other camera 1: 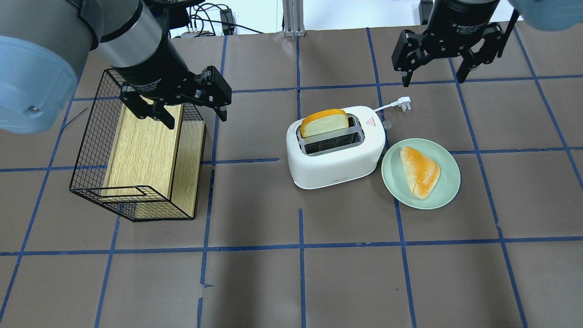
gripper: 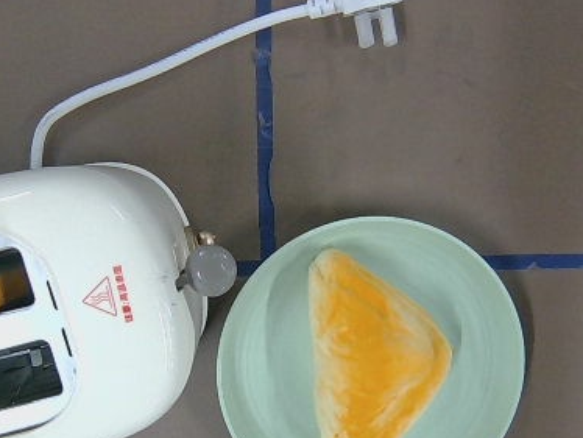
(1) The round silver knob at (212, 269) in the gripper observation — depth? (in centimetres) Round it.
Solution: Approx. 33 cm
